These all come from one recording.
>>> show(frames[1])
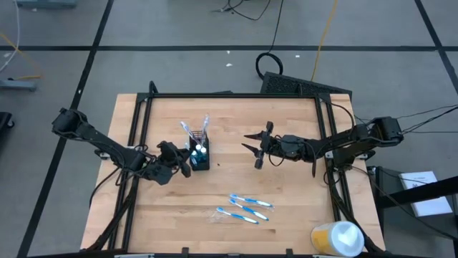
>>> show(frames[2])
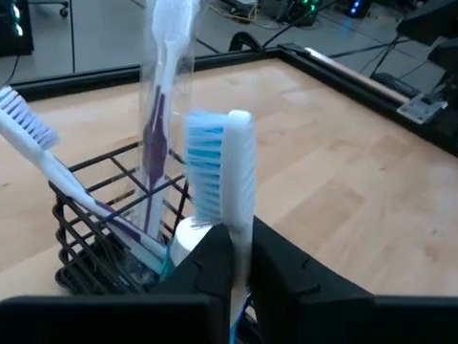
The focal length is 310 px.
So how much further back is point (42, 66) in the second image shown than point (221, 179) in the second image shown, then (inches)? Just about 76.6 inches.
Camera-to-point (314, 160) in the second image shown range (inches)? 17.0 inches, roughly.
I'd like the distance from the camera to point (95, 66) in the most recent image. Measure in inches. The camera is 87.5 inches from point (95, 66) in the most recent image.
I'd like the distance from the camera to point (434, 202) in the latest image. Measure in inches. Somewhere near 17.1 inches.
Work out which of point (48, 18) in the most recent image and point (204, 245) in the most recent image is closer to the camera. The nearer one is point (204, 245) in the most recent image.
